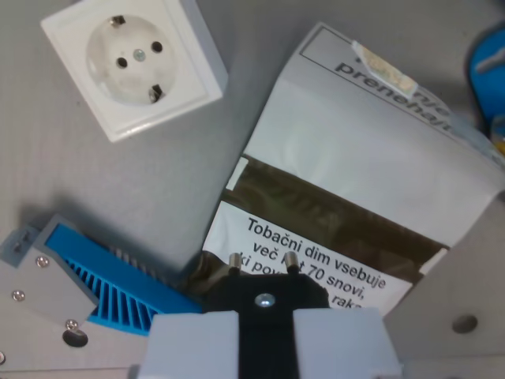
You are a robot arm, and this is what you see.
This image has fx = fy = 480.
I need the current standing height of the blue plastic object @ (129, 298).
about 35 millimetres
